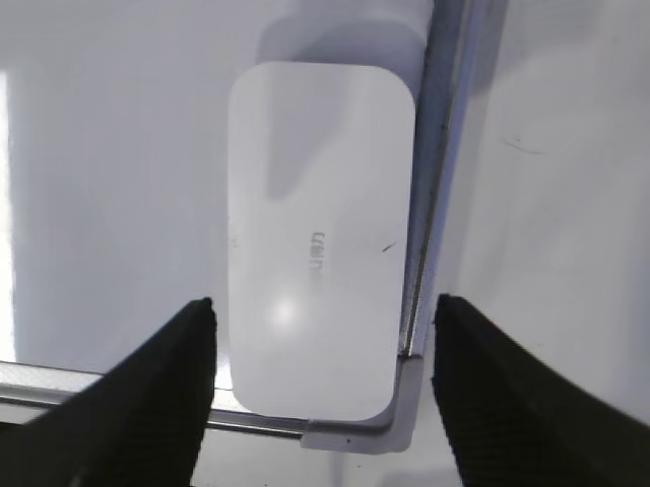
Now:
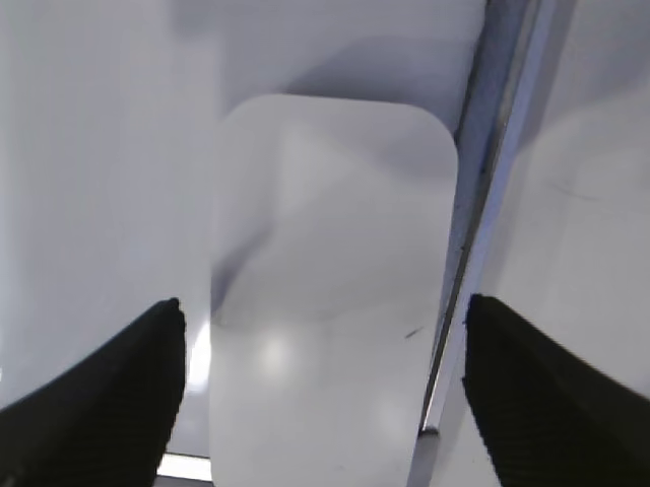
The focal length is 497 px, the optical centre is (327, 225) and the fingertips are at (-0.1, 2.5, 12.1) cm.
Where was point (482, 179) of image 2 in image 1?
[442, 134]
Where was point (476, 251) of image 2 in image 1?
[441, 197]
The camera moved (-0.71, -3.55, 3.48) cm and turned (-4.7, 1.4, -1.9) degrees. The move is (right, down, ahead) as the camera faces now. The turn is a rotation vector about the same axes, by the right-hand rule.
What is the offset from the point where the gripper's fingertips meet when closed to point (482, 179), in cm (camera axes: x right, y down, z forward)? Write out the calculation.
Same point in image 1: (442, 134)
Lens distortion: small
With the camera's turn undone = (442, 134) rotated by (4.7, -1.4, 1.9) degrees = (435, 96)
Shift in y = 96 - 179 = -83 px
Pixels from centre = 96 - 225 = -129 px
Depth = (focal length · move down - pixels from centre · move ahead) / shift = (497 · (-3.55) - (-129) · 3.48) / (-83) = (-1764.35 - (-448.92)) / (-83) = -1315.43 / (-83) = 15.8 cm
Right of the camera = (x - centre x) · depth / focal length = (482 - 327) · 15.8 / 497 = 4.9 cm
Down from the camera = (y - centre y) · depth / focal length = (179 - 225) · 15.8 / 497 = -1.5 cm
From the fingertips = (right, down, depth) - fingertips = (4.9, -1.5, 15.8) - (-0.1, 2.5, 12.1) = (5.0, -4.0, 3.7) cm
Between the fingers? no
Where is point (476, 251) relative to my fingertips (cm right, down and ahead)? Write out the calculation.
Same point in image 1: (441, 197)
Lens distortion: small
With the camera's turn undone = (441, 197) rotated by (4.7, -1.4, 1.9) degrees = (431, 160)
Shift in y = 160 - 251 = -91 px
Pixels from centre = 160 - 225 = -65 px
Depth = (focal length · move down - pixels from centre · move ahead) / shift = (497 · (-3.55) - (-65) · 3.48) / (-91) = (-1764.35 - (-226.2)) / (-91) = -1538.15 / (-91) = 16.9 cm
Right of the camera = (x - centre x) · depth / focal length = (476 - 327) · 16.9 / 497 = 5.1 cm
Down from the camera = (y - centre y) · depth / focal length = (251 - 225) · 16.9 / 497 = 0.9 cm
From the fingertips = (right, down, depth) - fingertips = (5.1, 0.9, 16.9) - (-0.1, 2.5, 12.1) = (5.2, -1.6, 4.8) cm
Between the fingers? no
